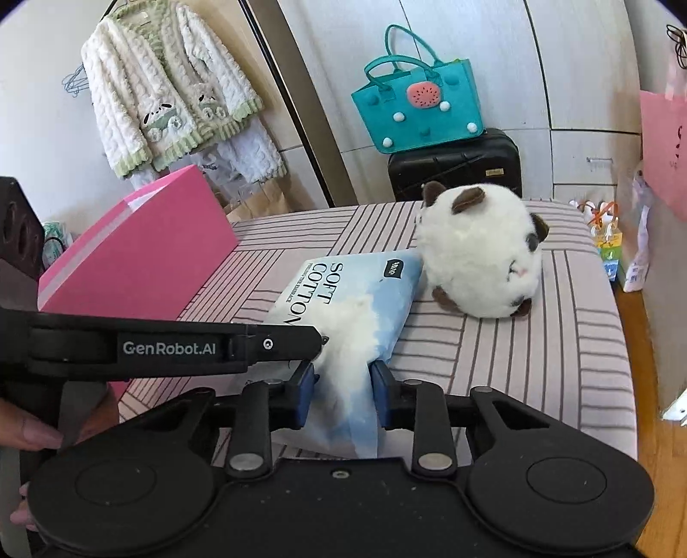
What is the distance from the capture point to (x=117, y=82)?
612mm

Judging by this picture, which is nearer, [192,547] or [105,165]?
[192,547]

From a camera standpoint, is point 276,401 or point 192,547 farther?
point 276,401

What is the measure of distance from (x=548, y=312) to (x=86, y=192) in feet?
5.411

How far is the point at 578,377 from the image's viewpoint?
0.130 meters

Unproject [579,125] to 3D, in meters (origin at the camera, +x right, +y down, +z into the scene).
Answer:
(0.715, -0.519, 0.644)

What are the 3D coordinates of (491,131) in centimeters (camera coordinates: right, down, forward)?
(41.3, -45.7, 71.7)

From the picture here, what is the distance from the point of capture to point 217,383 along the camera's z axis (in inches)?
8.14

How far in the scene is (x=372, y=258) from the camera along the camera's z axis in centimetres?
20.1

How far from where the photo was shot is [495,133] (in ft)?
2.307

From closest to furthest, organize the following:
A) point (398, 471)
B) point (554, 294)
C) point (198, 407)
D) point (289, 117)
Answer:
1. point (398, 471)
2. point (198, 407)
3. point (554, 294)
4. point (289, 117)

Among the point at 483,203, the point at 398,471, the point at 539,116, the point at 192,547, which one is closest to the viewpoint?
the point at 192,547

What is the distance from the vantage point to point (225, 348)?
10.8 centimetres

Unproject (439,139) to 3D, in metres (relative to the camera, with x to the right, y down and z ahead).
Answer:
(0.252, -0.408, 0.717)

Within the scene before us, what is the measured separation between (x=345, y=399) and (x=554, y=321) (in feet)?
0.431

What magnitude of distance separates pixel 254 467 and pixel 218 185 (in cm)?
159.2

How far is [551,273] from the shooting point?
185 millimetres

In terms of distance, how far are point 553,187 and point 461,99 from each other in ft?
1.542

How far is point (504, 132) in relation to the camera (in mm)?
778

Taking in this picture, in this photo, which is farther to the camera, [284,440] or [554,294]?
[554,294]

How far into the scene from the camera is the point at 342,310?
0.177 metres

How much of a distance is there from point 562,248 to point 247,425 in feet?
0.781

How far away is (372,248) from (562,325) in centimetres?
16.5
